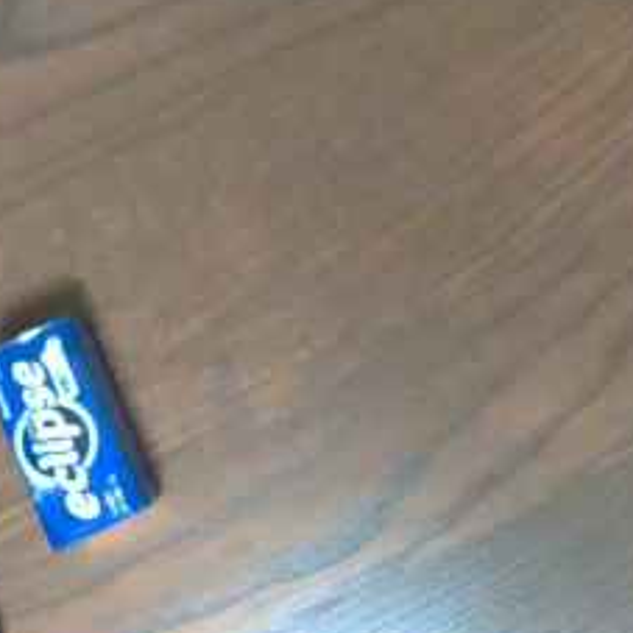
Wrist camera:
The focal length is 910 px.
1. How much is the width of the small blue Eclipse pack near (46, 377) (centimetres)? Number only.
4.2
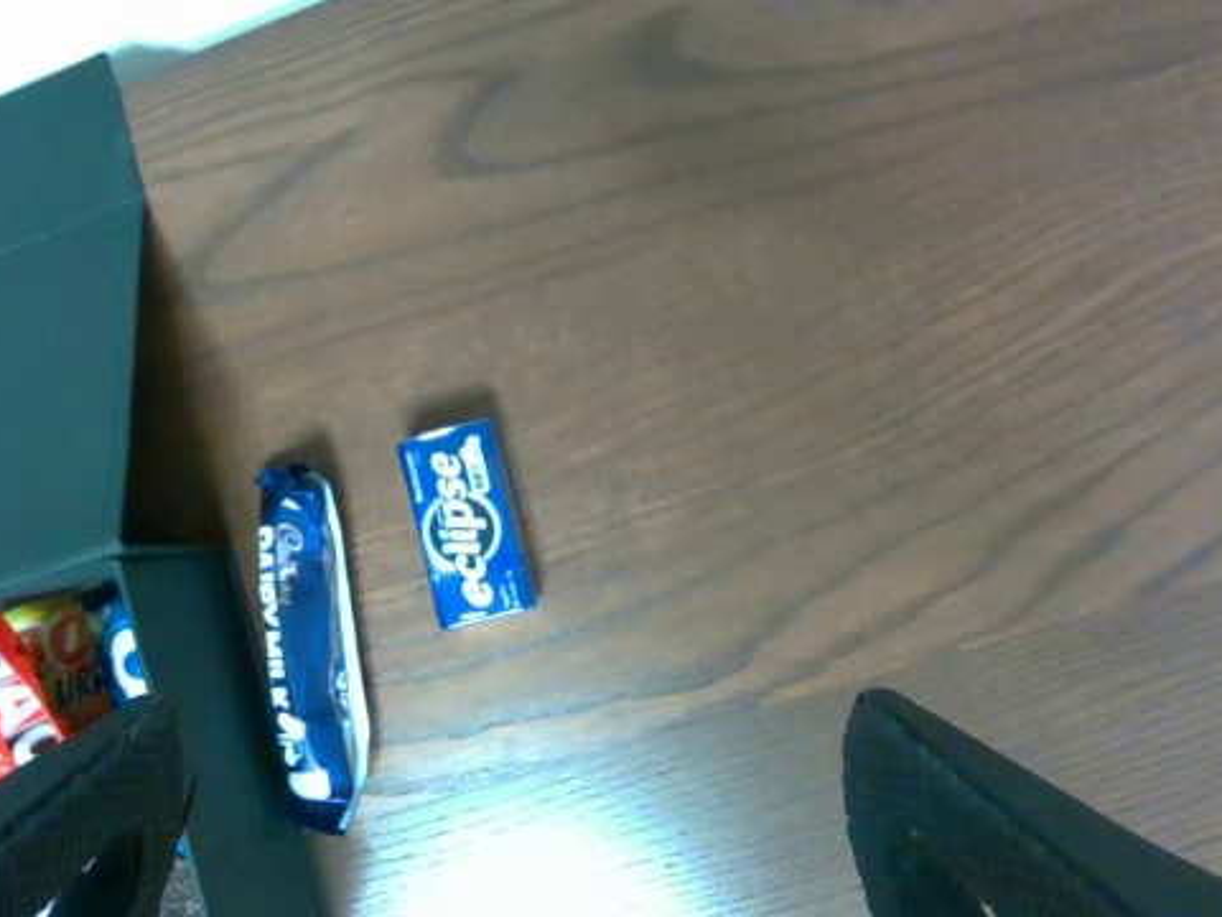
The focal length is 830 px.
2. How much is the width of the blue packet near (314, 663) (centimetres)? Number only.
3.6
